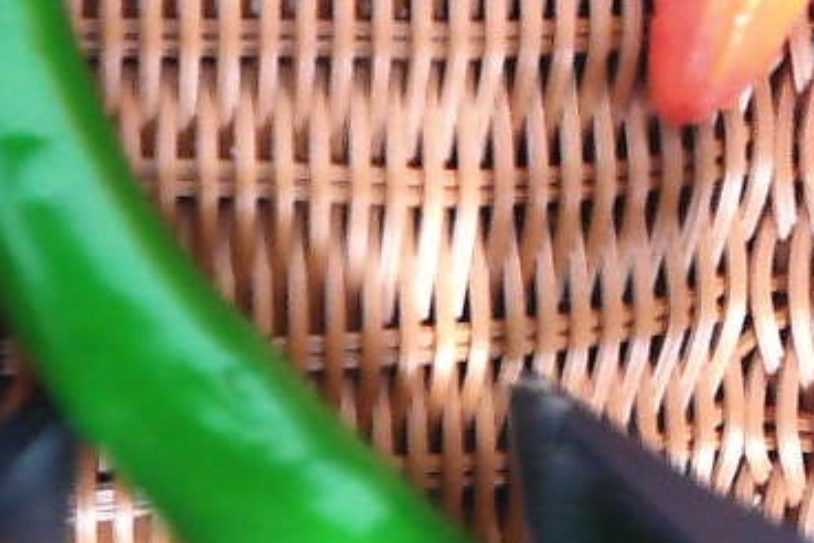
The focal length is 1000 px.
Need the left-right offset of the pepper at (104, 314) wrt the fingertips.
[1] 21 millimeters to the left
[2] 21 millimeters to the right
[1]
